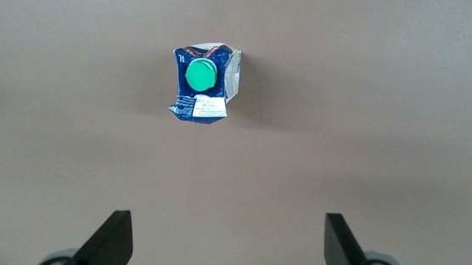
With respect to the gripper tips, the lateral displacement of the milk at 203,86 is 3.9 centimetres left.
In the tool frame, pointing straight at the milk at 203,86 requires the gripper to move up.
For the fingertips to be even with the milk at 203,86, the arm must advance 18.3 centimetres.
